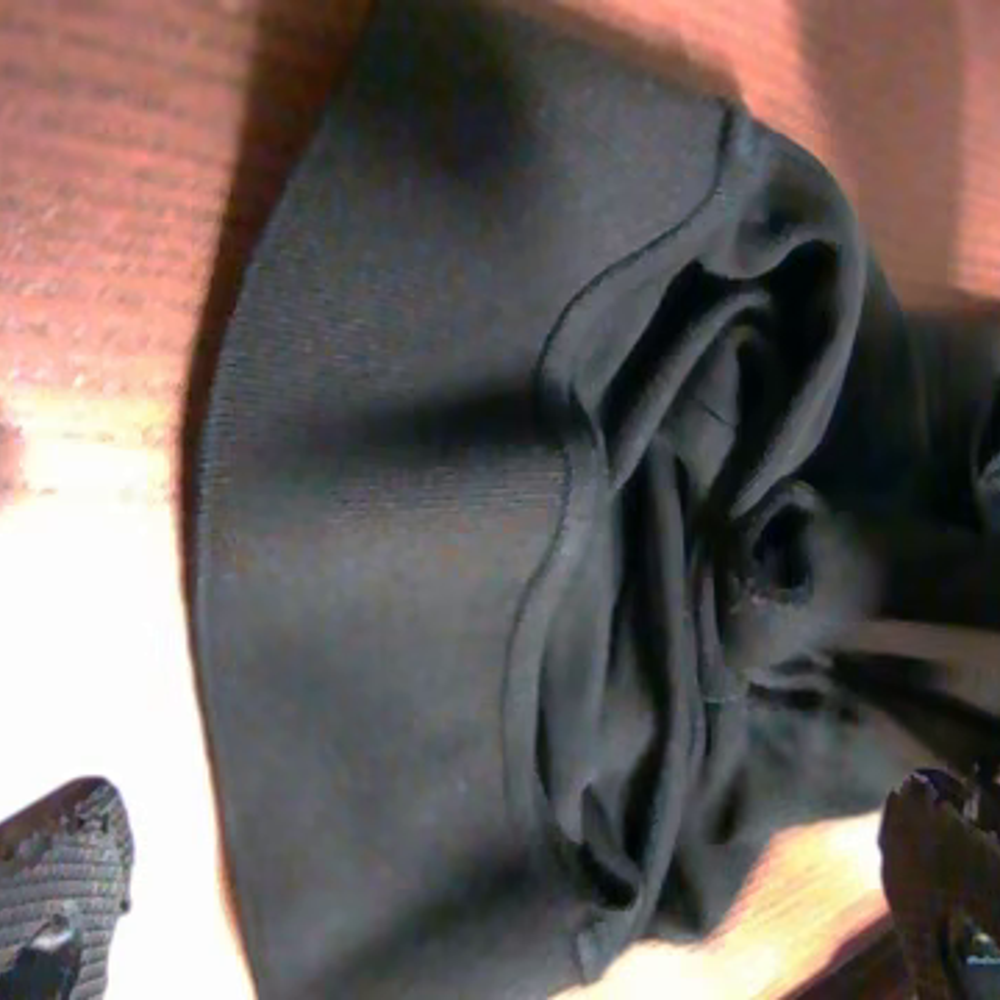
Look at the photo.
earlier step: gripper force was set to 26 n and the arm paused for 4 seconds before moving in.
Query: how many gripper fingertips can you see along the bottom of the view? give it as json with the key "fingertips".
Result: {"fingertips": 2}
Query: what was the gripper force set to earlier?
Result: the gripper force was set to 26 n.
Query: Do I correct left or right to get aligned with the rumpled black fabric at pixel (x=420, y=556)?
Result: left
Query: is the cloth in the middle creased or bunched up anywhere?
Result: yes, on its right side
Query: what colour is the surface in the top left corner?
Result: it's a reddish pink colour.
